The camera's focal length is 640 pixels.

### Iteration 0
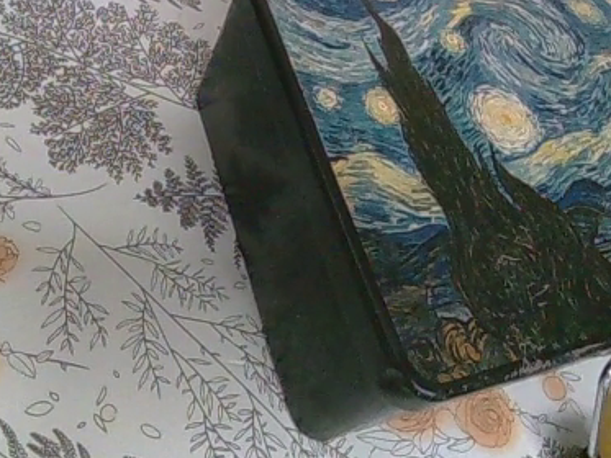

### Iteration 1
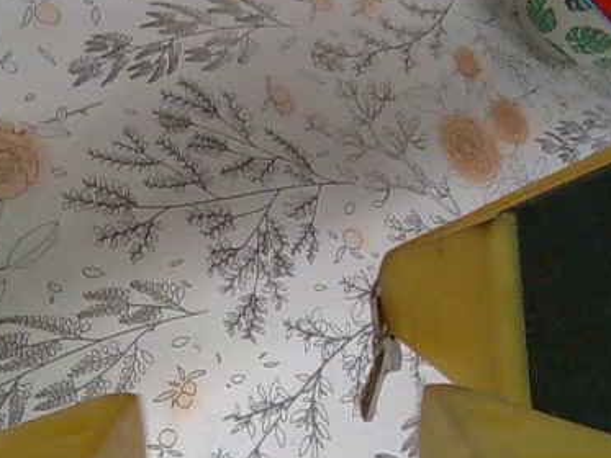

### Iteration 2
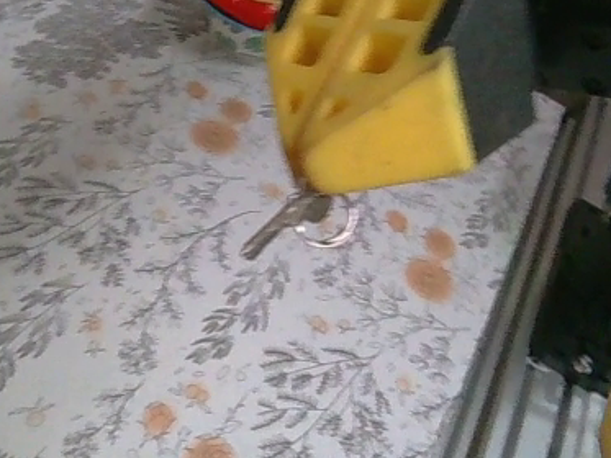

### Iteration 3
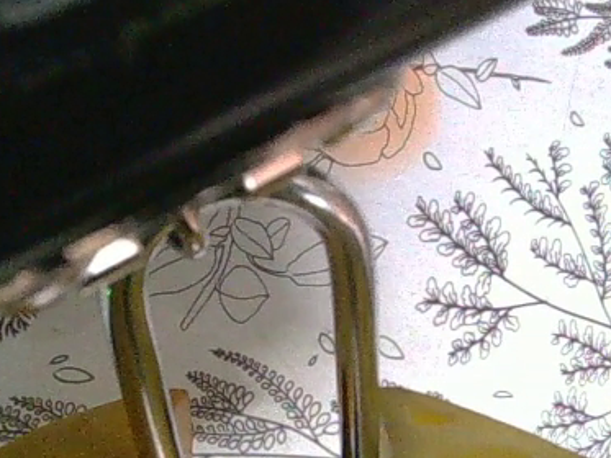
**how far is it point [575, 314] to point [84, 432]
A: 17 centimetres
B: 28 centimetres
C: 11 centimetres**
C: 11 centimetres

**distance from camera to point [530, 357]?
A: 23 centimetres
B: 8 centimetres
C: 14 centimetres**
C: 14 centimetres

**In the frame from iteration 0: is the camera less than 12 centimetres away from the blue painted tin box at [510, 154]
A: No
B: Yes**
A: No

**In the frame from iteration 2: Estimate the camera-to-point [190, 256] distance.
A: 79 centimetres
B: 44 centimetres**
B: 44 centimetres

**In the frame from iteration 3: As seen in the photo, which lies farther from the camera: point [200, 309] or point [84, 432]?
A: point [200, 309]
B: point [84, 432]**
A: point [200, 309]

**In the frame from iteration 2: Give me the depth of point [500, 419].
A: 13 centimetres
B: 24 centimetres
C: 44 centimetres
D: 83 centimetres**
C: 44 centimetres

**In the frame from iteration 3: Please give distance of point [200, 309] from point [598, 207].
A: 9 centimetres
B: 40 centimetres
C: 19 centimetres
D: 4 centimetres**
A: 9 centimetres

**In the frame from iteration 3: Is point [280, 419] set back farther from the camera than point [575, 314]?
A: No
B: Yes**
A: No

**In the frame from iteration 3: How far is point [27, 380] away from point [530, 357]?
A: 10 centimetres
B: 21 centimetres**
A: 10 centimetres

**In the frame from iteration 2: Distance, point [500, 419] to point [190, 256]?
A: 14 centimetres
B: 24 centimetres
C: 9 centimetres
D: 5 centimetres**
B: 24 centimetres

